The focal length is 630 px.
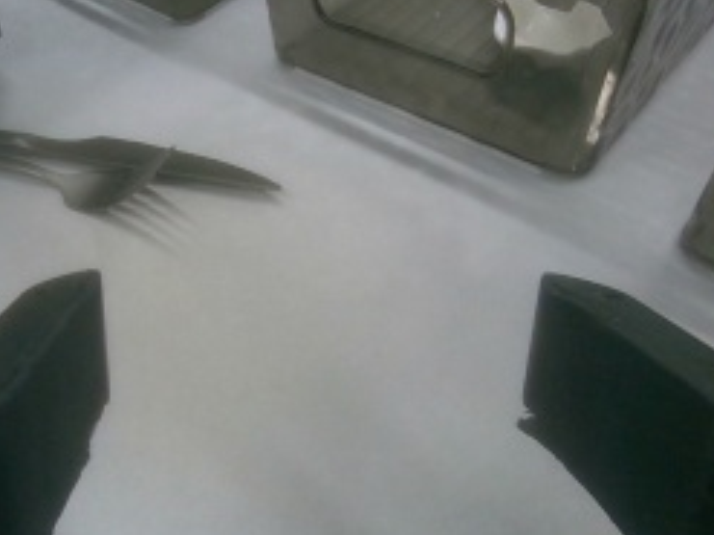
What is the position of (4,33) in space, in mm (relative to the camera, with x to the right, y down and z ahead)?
(-200, -134, 331)

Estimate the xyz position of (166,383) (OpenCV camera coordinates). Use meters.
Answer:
(-0.060, 0.037, 0.193)

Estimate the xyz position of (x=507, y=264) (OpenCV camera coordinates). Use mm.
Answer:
(48, -1, 218)

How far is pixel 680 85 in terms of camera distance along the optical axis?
0.269m

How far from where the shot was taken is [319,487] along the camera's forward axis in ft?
0.567

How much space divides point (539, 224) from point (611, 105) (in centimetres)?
4.4

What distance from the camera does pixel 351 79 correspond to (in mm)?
272

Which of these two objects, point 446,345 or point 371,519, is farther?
point 446,345

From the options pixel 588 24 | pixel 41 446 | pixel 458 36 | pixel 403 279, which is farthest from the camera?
pixel 458 36

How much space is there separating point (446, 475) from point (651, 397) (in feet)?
0.342

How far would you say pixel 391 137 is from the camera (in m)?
0.259

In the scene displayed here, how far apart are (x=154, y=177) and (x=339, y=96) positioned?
8.8cm

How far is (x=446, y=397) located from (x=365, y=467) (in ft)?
0.104

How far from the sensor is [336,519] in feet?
0.549

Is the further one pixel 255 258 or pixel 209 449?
pixel 255 258

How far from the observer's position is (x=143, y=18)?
329 mm

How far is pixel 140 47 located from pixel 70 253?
0.451 ft

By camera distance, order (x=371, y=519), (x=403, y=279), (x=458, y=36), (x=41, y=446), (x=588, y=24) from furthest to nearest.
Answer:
(x=458, y=36) > (x=403, y=279) > (x=588, y=24) > (x=371, y=519) > (x=41, y=446)

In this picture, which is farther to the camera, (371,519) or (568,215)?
(568,215)

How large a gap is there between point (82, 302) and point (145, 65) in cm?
25.2

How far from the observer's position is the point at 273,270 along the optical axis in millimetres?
220

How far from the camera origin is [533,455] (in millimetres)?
178

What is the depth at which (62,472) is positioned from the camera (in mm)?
77
